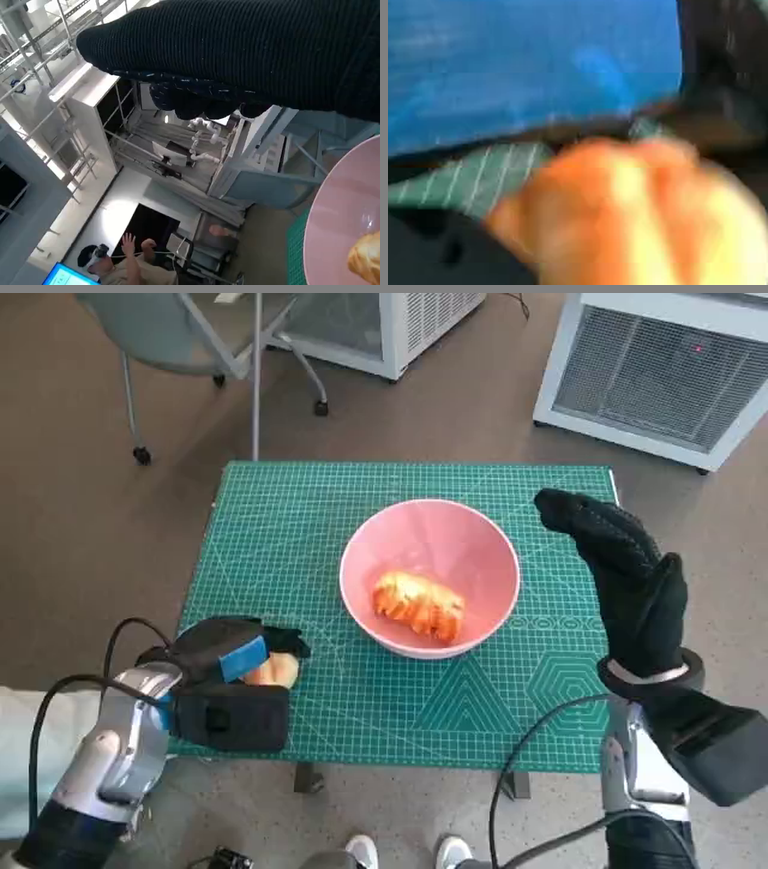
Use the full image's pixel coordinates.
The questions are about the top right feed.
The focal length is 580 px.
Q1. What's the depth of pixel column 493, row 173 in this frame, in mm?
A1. 223 mm

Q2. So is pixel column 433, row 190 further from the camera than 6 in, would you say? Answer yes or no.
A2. Yes

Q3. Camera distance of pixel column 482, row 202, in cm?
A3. 21.5 cm

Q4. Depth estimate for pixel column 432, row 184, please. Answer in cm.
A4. 22.7 cm

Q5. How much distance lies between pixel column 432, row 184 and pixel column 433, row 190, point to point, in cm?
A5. 0.3 cm

